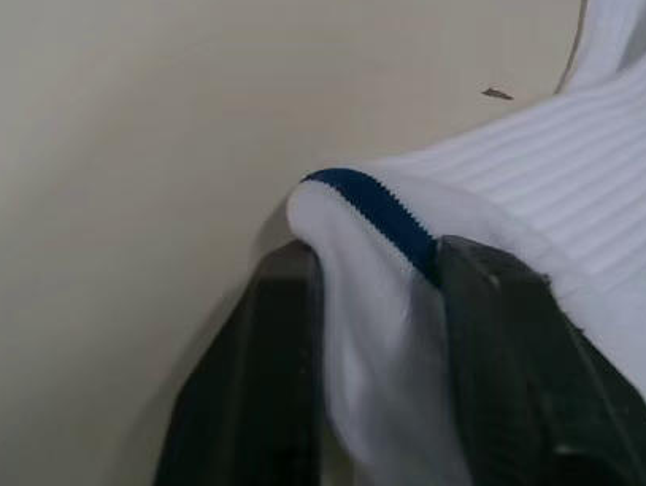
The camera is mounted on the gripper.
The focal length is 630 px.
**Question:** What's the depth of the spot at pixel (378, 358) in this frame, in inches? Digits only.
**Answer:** 3.5

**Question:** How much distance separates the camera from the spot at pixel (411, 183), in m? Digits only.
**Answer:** 0.105

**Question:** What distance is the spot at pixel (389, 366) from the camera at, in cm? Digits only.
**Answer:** 8.9

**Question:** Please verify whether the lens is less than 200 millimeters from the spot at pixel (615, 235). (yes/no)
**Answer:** Yes.

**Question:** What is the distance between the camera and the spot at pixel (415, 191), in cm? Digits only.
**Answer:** 10.3

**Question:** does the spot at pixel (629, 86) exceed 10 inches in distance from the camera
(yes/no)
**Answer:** No.

